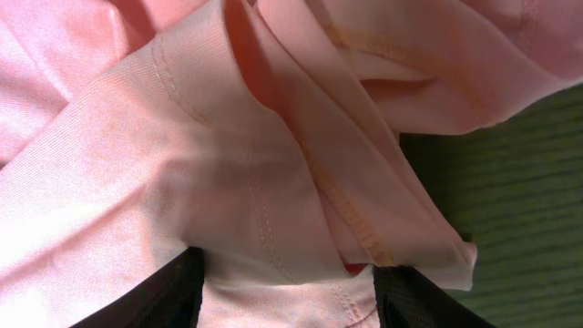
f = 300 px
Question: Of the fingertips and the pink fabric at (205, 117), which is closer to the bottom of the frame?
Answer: The fingertips.

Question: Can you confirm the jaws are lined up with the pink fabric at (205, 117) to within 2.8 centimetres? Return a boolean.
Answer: False

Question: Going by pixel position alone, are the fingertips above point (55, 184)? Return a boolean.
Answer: False.

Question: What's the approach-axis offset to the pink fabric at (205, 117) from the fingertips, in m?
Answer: 0.013 metres.

